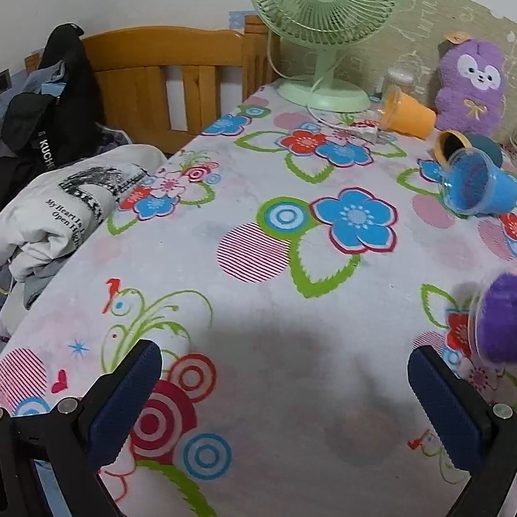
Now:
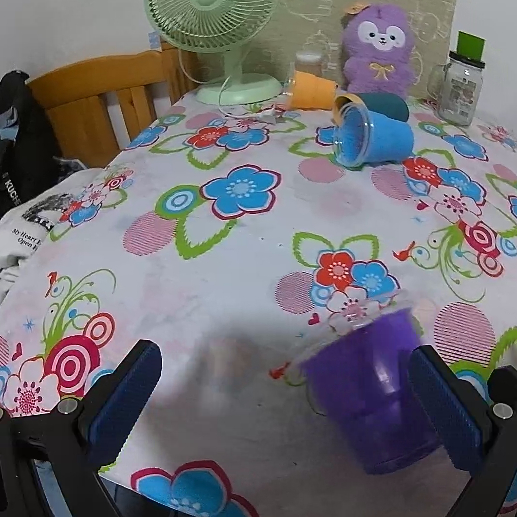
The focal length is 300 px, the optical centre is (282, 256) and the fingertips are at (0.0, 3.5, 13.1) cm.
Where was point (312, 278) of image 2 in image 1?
[443, 340]
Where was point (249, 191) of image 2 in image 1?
[367, 222]
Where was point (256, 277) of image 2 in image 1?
[392, 332]
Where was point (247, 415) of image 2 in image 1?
[385, 489]
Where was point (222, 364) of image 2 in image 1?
[360, 434]
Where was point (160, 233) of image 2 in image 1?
[268, 256]
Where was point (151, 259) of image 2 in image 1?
[261, 289]
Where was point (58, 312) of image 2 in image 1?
[124, 338]
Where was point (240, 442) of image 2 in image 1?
out of view
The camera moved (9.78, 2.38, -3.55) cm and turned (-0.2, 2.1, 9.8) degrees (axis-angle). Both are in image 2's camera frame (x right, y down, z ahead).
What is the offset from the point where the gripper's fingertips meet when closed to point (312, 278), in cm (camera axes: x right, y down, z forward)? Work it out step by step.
Match in image 1: (443, 340)
Lens distortion: too large to triangulate
Estimated depth ~ 23.4 cm
Right of the camera = (x - centre x) * depth / focal length = (312 - 282) * 23.4 / 300 = 2.3 cm
Down from the camera = (y - centre y) * depth / focal length = (278 - 256) * 23.4 / 300 = 1.7 cm
Offset = (right, down, depth) - fingertips = (2.3, 1.7, 23.4) - (0.0, 3.5, 13.1) = (2.3, -1.8, 10.3) cm
Between the fingers? no
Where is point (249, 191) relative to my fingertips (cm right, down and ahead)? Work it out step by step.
Match in image 1: (367, 222)
Lens distortion: small
With the camera's turn undone = (367, 222) rotated by (0.2, -2.1, -9.8) degrees = (348, 208)
Parallax in x = 348 - 249 = 99 px
Pixels from centre = 348 - 282 = 66 px
Depth = (focal length * move right - pixels from centre * move ahead) / parallax = (300 * 9.78 - 66 * (-3.55)) / 99 = (2934 - (-234.3)) / 99 = 3168.3 / 99 = 32.0 cm
Right of the camera ~ -3.5 cm
Down from the camera ~ -7.1 cm
Offset = (right, down, depth) - fingertips = (-3.5, -7.1, 32.0) - (0.0, 3.5, 13.1) = (-3.5, -10.6, 18.9) cm
Between the fingers? no
